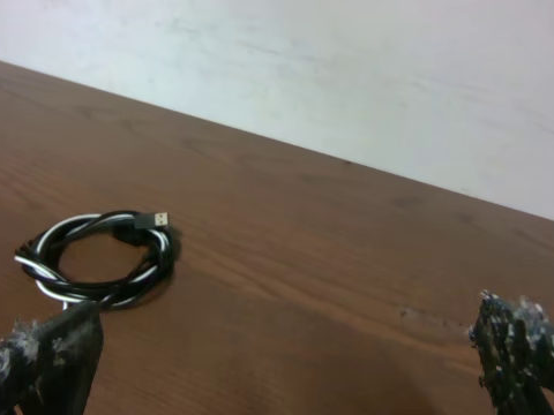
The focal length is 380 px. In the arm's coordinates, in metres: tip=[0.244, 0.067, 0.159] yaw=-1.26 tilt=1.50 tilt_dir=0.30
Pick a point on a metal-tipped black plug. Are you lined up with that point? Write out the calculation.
Metal-tipped black plug: at (156, 217)
Where the gripper would land if lowered straight down: below the image
Offset right in the image ~ -0.104 m
Offset up in the image ~ 0.238 m
Image right, in the arm's axes = (cos(yaw), sin(yaw)) = (cos(-1.26), sin(-1.26)) = (0.306, -0.952)
Image up, in the arm's axes = (-sin(yaw), cos(yaw)) = (0.952, 0.306)
Move = offset right * image right + offset up * image up = -0.104 * (0.306, -0.952) + 0.238 * (0.952, 0.306) = (0.195, 0.172) m
New position = tip + move = (0.244, 0.067) + (0.195, 0.172) = (0.439, 0.239) m
Distance to move = sqrt(0.195**2 + 0.172**2) = 0.260 m
Lined up (within 0.02 m)? 0.260 >= 0.02, so no
